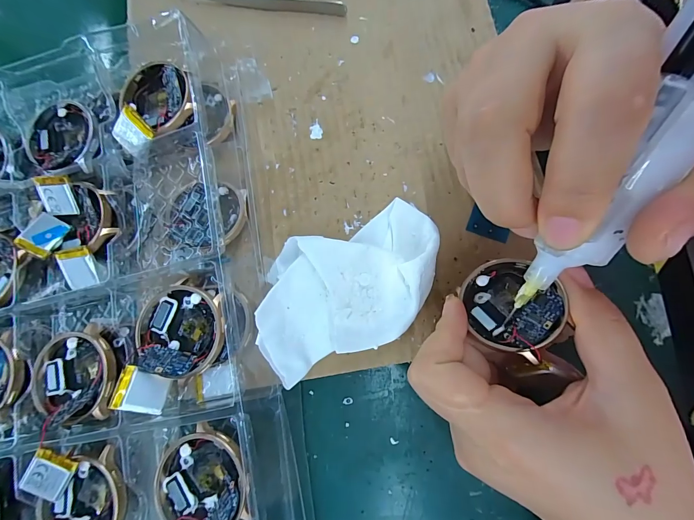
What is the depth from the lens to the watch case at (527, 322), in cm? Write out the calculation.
Opposite edges: (459, 296), (566, 296)
Real size parallel to the image plane: about 4.9 cm
Size in the image = 566 - 459 = 107 px
Focal length: about 330 px
Depth = focal length * real size / size in the image = 330 * 4.9 / 107 = 15.1 cm
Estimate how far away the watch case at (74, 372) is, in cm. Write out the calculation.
Opposite edges: (74, 331), (74, 424)
Real size parallel to the image plane: about 4.7 cm
Size in the image = 424 - 331 = 93 px
Depth = focal length * real size / size in the image = 330 * 4.7 / 93 = 16.7 cm
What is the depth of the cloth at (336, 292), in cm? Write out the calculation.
Opposite edges: (256, 328), (440, 243)
Real size parallel to the image plane: about 10.9 cm
Size in the image = sqrt((440 - 256)^2 + (328 - 243)^2) = 203 px
Depth = focal length * real size / size in the image = 330 * 10.9 / 203 = 17.7 cm
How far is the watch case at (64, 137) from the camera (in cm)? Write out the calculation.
Opposite edges: (60, 102), (60, 173)
Real size parallel to the image plane: about 4.2 cm
Size in the image = 173 - 102 = 71 px
Depth = focal length * real size / size in the image = 330 * 4.2 / 71 = 19.5 cm
